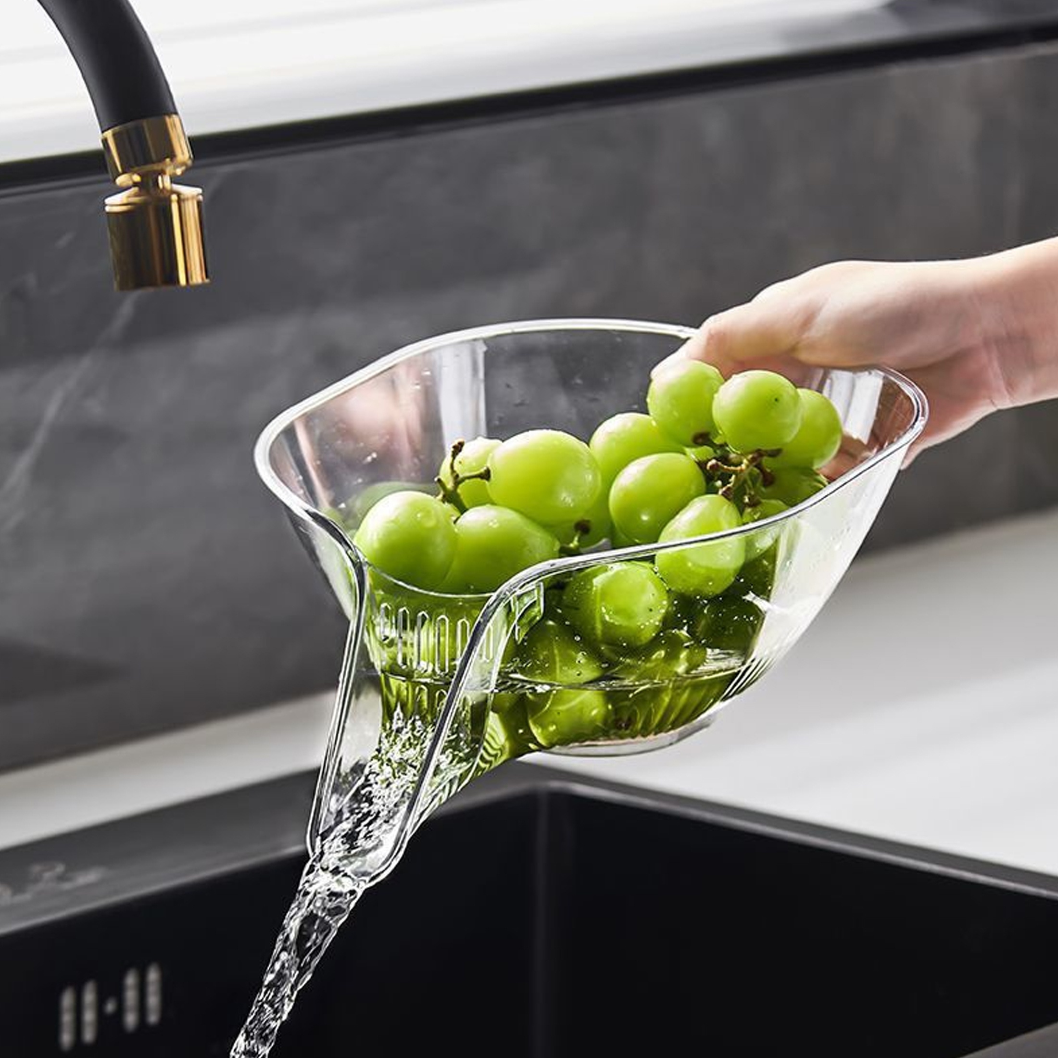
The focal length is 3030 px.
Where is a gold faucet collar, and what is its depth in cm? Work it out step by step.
Pixel: (154, 205)
Endpoints: (143, 119), (162, 286)
Apparent size = √((162 − 143)² + (286 − 119)²) = 168 px
Physical size ≈ 5.2 cm
Depth = focal length × physical size / apparent size = 3030 × 5.2 / 168 = 93.8 cm
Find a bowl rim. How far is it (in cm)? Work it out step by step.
Pixel: (540, 327)
Endpoints: (254, 448), (921, 433)
Apparent size = √((921 − 254)² + (448 − 433)²) = 667 px
Physical size ≈ 24.5 cm
Depth = focal length × physical size / apparent size = 3030 × 24.5 / 667 = 111.3 cm
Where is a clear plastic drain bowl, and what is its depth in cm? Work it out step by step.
Pixel: (489, 632)
Endpoints: (330, 584), (886, 494)
Apparent size = √((886 − 330)² + (584 − 494)²) = 563 px
Physical size ≈ 19.2 cm
Depth = focal length × physical size / apparent size = 3030 × 19.2 / 563 = 103.3 cm
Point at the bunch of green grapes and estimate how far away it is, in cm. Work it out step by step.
Pixel: (600, 505)
Endpoints: (380, 670), (837, 424)
Apparent size = √((837 − 380)² + (670 − 424)²) = 519 px
Physical size ≈ 17.4 cm
Depth = focal length × physical size / apparent size = 3030 × 17.4 / 519 = 101.6 cm
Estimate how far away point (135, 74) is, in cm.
92.8
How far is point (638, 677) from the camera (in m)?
1.01
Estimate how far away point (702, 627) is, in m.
1.01
